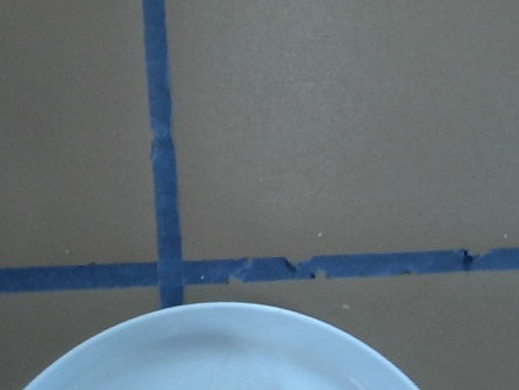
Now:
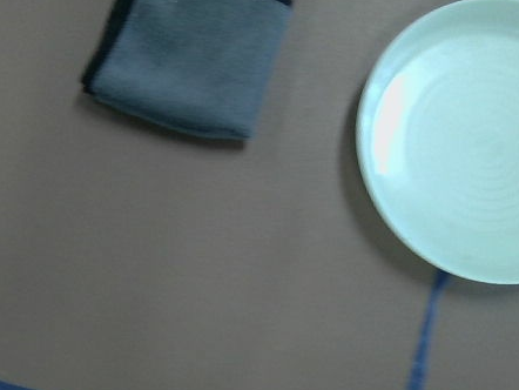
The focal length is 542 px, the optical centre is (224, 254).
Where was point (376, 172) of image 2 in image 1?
out of view
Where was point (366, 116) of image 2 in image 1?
out of view
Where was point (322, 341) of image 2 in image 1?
out of view
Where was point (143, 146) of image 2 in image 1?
out of view
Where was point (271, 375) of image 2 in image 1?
out of view
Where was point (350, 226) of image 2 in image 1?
out of view
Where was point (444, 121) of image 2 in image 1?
out of view
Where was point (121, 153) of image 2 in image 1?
out of view
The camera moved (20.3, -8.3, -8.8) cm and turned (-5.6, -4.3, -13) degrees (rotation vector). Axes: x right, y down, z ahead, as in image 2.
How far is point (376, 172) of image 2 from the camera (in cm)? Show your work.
In image 1: out of view, so can't triangulate
Depth by eye: about 34.4 cm
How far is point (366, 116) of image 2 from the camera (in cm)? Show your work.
In image 1: out of view, so can't triangulate
Depth by eye: about 34.6 cm
